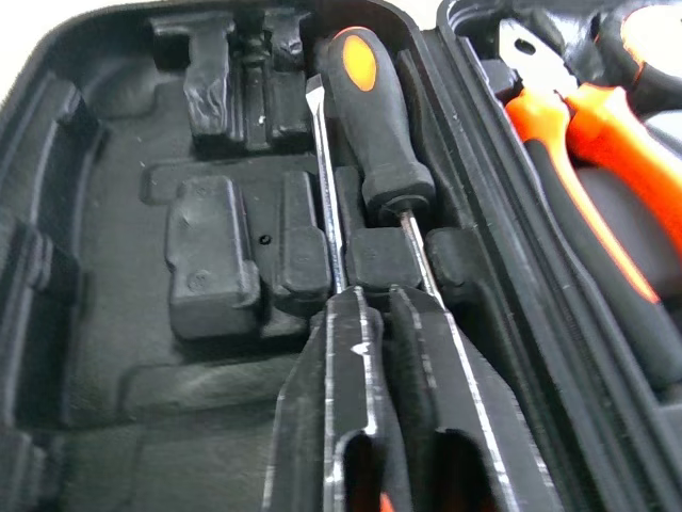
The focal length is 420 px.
What distance separates the black-and-orange screwdriver near (x=373, y=117) from the camera? [mm]
Answer: Around 135mm.
By how much does the camera's distance to the spot at (x=117, y=229) exceed its distance to the spot at (x=71, y=387)? [mm]
Answer: Depth difference is 24mm.
Looking at this photo, what's the depth of the spot at (x=212, y=434)? [mm]
Answer: 95mm.
I'd like the distance from the camera to the spot at (x=502, y=37). [mm]
Answer: Estimated at 159mm.
Guess how far the spot at (x=676, y=412) is from the lens. [mm]
Answer: Estimated at 91mm.
Which is further off, the spot at (x=661, y=124) or the spot at (x=51, y=376)?
Answer: I think the spot at (x=661, y=124).
Tell me how far it is between the spot at (x=212, y=434) and the black-and-orange screwdriver near (x=373, y=117). [mm]
Answer: 102mm
How far is the spot at (x=502, y=37) located from the spot at (x=676, y=412)? [mm]
Answer: 137mm
